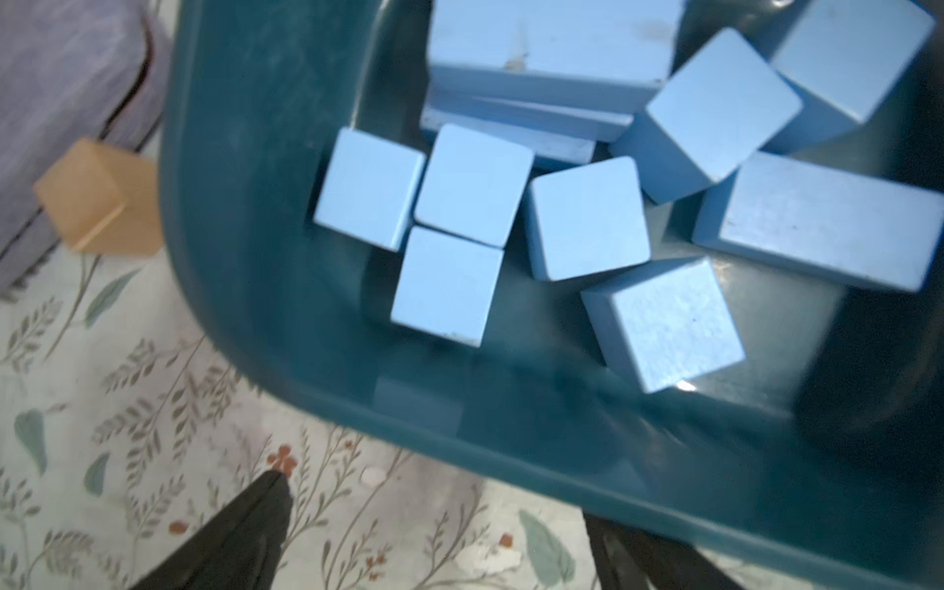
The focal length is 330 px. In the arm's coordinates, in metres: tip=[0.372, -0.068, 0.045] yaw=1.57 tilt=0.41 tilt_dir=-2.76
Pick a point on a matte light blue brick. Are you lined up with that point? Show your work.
Matte light blue brick: pixel (585, 222)
Spot straight below the gripper: (465, 417)
Gap right in the image ≈ 0.039 m
Gap up in the image ≈ 0.069 m
Image right, in the arm's axes = (cos(yaw), sin(yaw)) = (cos(1.57), sin(1.57)) = (0.001, 1.000)
Image up, in the arm's axes = (-sin(yaw), cos(yaw)) = (-1.000, 0.001)
Move = gap right × image right + gap up × image up = 0.039 × (0.001, 1.000) + 0.069 × (-1.000, 0.001) = (-0.069, 0.039) m
Target = tip + move = (0.372, -0.068) + (-0.069, 0.039) = (0.303, -0.029) m
Distance to move = √((-0.069)² + 0.039²) = 0.079 m
Lined up (within 0.02 m)? 0.079 ≥ 0.02, so no
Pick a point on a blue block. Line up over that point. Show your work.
Blue block: pixel (725, 101)
Spot straight below the gripper: (465, 417)
Gap right in the image ≈ 0.076 m
Gap up in the image ≈ 0.100 m
Image right, in the arm's axes = (cos(yaw), sin(yaw)) = (cos(1.57), sin(1.57)) = (0.001, 1.000)
Image up, in the arm's axes = (-sin(yaw), cos(yaw)) = (-1.000, 0.001)
Move = gap right × image right + gap up × image up = 0.076 × (0.001, 1.000) + 0.100 × (-1.000, 0.001) = (-0.100, 0.076) m
Target = tip + move = (0.372, -0.068) + (-0.100, 0.076) = (0.272, 0.008) m
Distance to move = √((-0.100)² + 0.076²) = 0.126 m
Lined up to begin with (within 0.02 m)? 0.126 ≥ 0.02, so no
